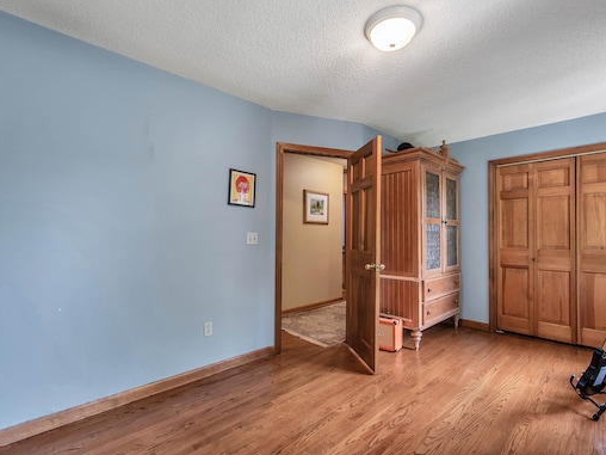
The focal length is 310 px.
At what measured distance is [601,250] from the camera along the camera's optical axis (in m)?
2.82

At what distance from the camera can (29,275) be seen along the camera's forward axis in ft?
6.00

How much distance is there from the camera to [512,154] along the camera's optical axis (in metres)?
3.37

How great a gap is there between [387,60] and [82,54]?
197 centimetres

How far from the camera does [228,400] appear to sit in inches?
83.7

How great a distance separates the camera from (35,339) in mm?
1843

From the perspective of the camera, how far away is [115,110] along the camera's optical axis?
2.12 m

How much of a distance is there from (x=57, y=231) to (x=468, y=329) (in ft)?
13.4

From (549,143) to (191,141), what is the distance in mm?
3580

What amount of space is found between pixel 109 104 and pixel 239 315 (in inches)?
73.0

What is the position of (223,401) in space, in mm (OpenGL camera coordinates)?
(-535, -1190, -2113)

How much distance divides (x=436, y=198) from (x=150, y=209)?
2.77 meters

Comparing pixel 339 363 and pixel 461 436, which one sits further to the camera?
pixel 339 363

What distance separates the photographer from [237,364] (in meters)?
2.67

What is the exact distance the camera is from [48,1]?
5.53ft

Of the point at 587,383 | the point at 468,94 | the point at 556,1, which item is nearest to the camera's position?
the point at 556,1

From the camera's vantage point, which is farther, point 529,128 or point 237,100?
point 529,128

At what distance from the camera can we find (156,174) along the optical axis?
228cm

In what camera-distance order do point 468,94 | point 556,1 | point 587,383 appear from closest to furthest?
point 556,1
point 587,383
point 468,94

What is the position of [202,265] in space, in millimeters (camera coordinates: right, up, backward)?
(-804, -309, -2503)

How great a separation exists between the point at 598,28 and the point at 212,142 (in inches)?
104

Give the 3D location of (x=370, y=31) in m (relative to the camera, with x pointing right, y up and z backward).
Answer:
(0.39, 1.13, -1.74)
